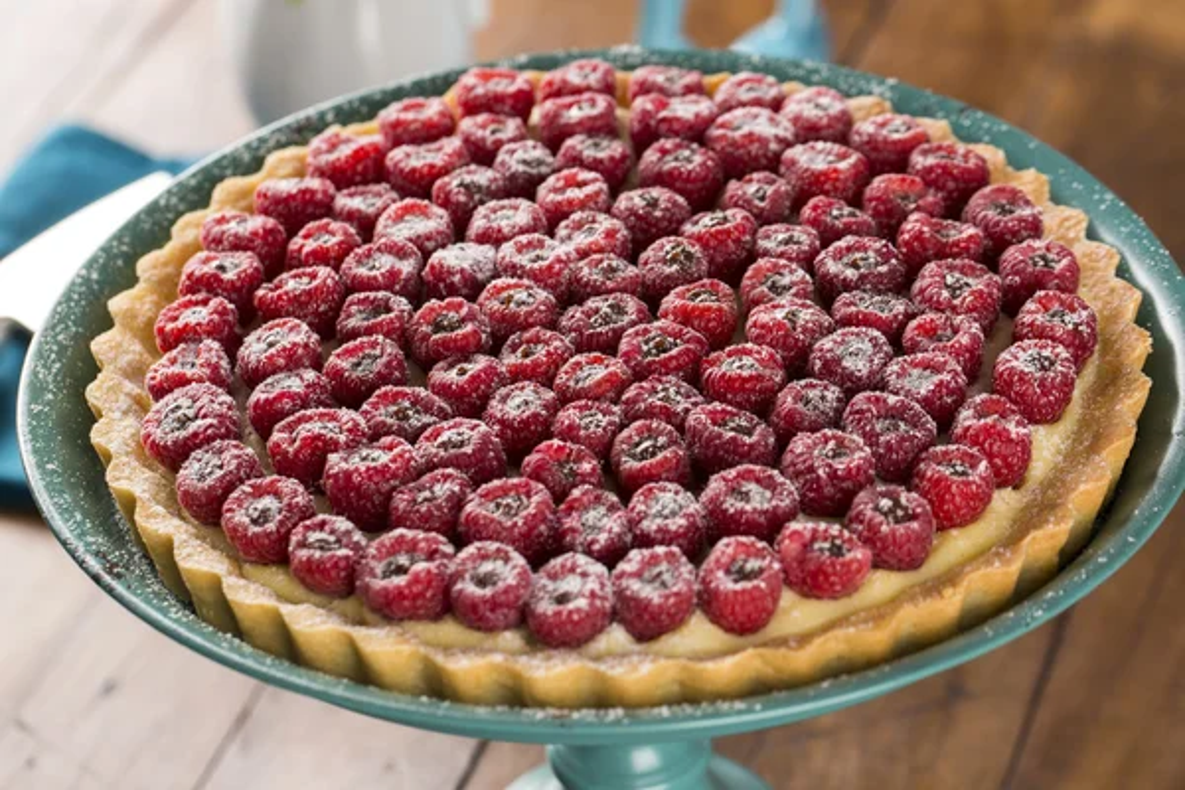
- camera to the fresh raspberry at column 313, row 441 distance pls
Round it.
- The depth is 57 cm.
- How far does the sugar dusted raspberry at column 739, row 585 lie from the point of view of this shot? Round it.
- I'd say 53 cm.
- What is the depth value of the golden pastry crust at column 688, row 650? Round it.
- I'd say 53 cm.
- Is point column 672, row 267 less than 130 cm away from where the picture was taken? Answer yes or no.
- yes
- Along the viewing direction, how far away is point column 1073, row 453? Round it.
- Point column 1073, row 453 sits about 58 cm away.
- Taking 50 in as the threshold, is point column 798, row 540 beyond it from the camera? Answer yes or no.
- no
